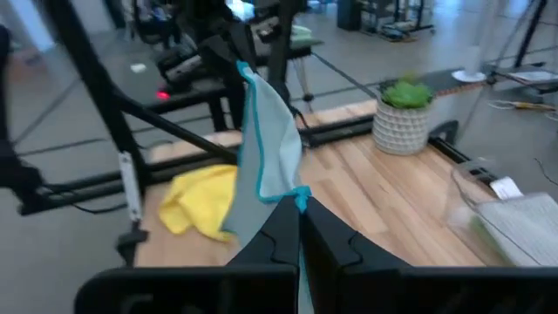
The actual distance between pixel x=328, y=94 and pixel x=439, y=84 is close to 1.18 m.
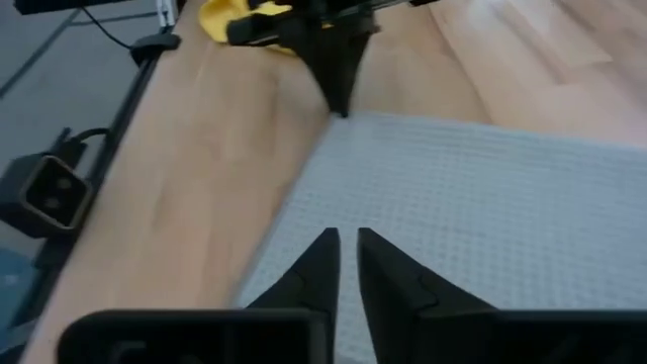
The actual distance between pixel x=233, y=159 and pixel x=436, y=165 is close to 0.16 m.
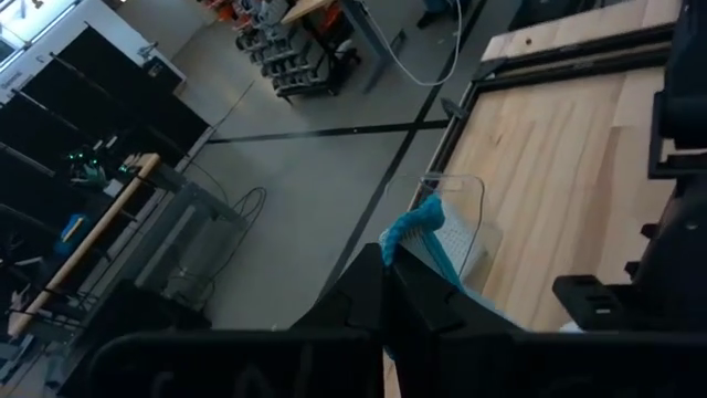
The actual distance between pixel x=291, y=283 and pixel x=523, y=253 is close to 1.81 m.
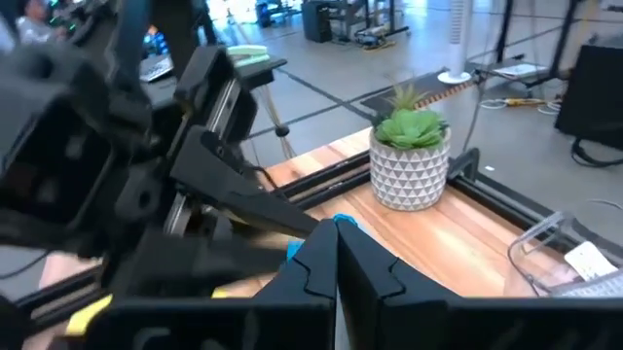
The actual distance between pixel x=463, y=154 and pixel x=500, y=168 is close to 1.60 m.
